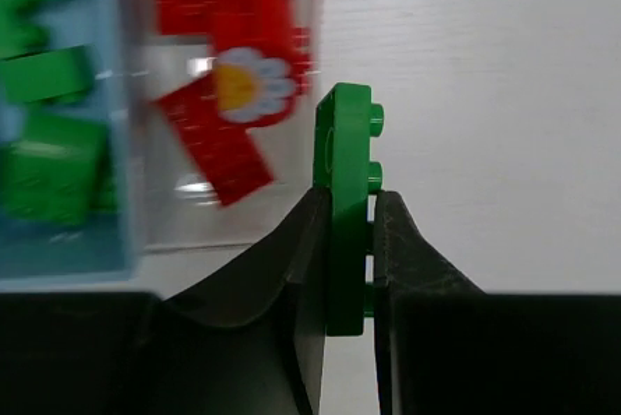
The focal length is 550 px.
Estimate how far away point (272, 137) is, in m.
0.298
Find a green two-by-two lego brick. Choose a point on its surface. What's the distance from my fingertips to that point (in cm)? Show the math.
Where the fingertips would meet: at (354, 202), depth ≈ 14.9 cm
Green two-by-two lego brick: at (52, 166), depth ≈ 24.5 cm
Forward = object depth − fingertip depth = 24.5 − 14.9 = 9.6 cm
Right of the fingertips ≈ -14.0 cm
Down from the fingertips ≈ -0.5 cm
Distance = √(forward² + right² + down²) = √(9.6² + (-14.0)² + (-0.5)²) = 17.0 cm
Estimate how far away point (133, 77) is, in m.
0.234
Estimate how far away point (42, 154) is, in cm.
24.3
